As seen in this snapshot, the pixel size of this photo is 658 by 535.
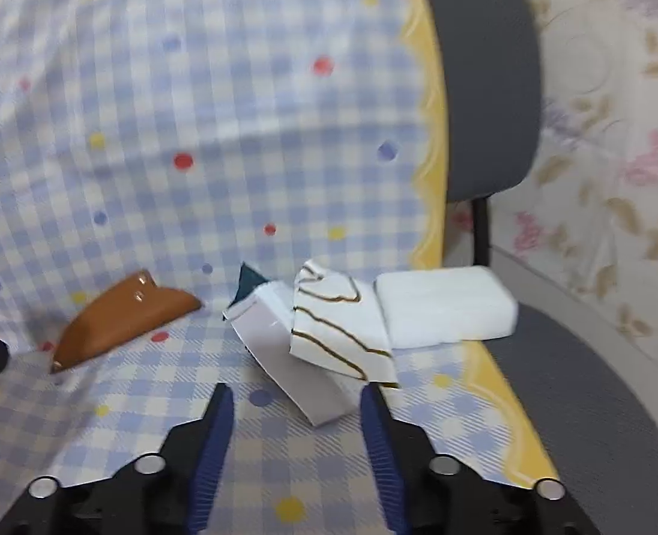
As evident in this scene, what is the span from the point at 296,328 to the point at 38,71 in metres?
0.291

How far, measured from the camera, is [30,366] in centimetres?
23.4

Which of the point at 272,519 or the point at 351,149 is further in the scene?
the point at 351,149

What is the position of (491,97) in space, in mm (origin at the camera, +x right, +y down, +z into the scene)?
(142, -148, 274)

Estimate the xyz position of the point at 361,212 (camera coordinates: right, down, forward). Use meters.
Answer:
(0.027, -0.046, 0.307)

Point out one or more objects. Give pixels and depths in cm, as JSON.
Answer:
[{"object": "torn paper packaging", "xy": [321, 337], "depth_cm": 23.3}, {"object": "checked cloth", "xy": [170, 72], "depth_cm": 23.4}]

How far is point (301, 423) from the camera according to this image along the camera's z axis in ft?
0.676

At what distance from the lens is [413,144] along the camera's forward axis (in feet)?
0.934

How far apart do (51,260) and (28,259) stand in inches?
0.92

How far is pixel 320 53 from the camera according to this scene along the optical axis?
25.1 centimetres

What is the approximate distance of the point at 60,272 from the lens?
264 mm

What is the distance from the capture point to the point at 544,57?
13.04 inches

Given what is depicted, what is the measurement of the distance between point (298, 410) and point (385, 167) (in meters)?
0.196

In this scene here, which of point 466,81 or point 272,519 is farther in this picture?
point 466,81

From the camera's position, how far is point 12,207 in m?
0.221

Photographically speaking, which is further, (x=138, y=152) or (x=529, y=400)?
(x=138, y=152)

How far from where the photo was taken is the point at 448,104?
273mm

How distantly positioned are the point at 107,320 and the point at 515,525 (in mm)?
308
